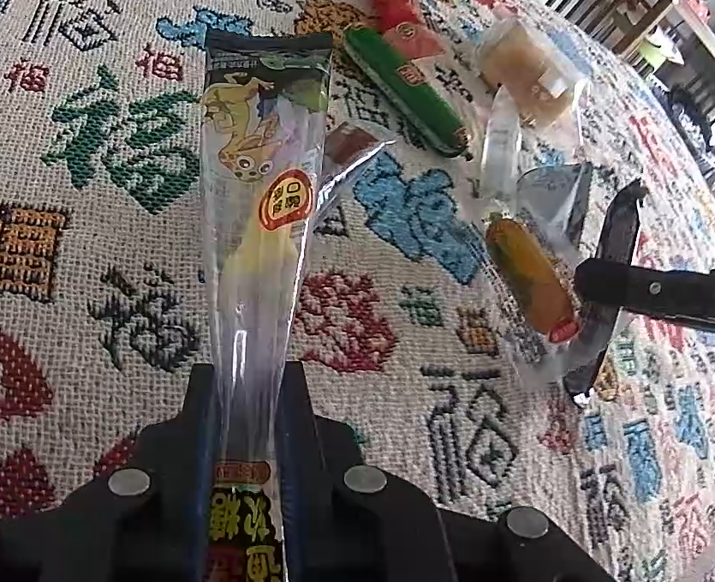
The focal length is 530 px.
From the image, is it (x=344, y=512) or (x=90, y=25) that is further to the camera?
(x=90, y=25)

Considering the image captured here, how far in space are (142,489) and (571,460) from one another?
0.214 m

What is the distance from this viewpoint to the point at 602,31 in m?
1.866

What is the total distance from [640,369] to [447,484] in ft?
0.640

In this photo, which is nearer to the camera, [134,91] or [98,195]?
[98,195]

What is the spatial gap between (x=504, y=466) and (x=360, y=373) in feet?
0.252

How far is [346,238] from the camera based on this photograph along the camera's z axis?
0.700 feet

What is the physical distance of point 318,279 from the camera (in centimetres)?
19.6

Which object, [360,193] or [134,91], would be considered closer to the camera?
[134,91]

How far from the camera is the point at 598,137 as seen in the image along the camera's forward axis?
1.519ft

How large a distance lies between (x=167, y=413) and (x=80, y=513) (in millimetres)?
77

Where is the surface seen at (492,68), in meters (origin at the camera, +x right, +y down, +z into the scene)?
(0.103, -0.155, 0.348)

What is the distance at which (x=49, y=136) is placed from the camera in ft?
0.521

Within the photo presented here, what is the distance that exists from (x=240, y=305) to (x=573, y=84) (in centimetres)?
32.2

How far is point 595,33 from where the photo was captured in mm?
1898

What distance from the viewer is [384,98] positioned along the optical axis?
0.931 feet

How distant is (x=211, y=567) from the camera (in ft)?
0.287

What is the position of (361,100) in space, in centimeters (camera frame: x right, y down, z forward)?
(0.5, -10.0, 27.0)

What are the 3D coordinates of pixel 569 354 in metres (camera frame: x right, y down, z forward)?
(0.100, 0.030, 0.232)

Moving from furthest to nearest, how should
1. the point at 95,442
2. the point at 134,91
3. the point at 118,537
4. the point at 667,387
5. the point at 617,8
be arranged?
the point at 617,8 > the point at 667,387 > the point at 134,91 > the point at 95,442 > the point at 118,537

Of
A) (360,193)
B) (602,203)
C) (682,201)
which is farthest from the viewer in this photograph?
(682,201)

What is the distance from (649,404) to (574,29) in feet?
2.009

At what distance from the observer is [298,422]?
100 millimetres
